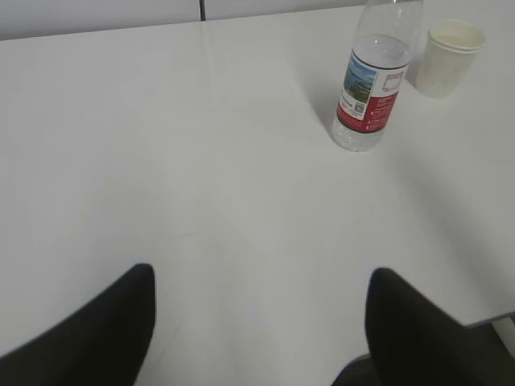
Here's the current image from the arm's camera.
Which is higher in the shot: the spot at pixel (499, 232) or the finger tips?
The spot at pixel (499, 232)
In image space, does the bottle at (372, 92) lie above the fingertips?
Yes
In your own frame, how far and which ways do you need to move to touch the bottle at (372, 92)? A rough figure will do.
Right: 11 cm, then up: 1 cm, then forward: 32 cm
